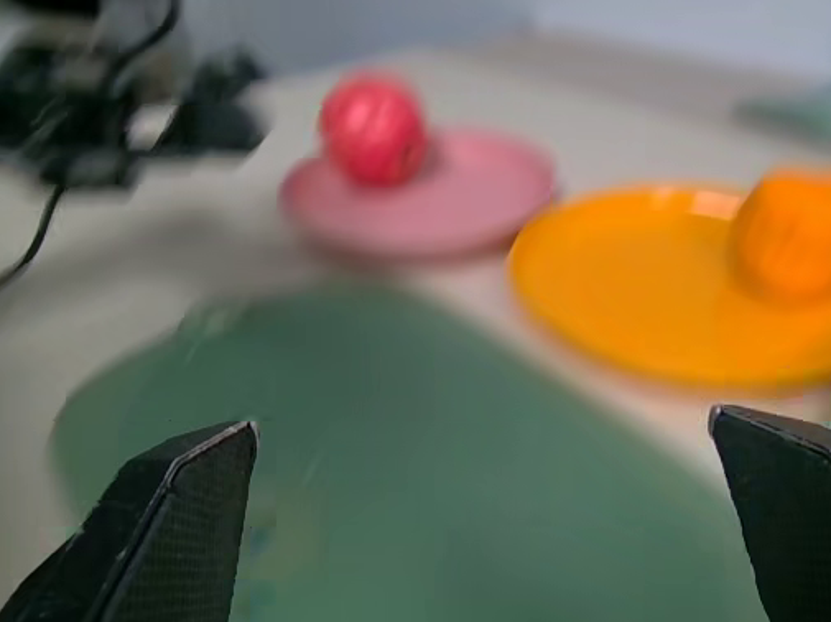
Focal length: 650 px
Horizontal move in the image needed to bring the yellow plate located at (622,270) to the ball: left.
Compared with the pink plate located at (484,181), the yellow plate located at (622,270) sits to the right in the photo.
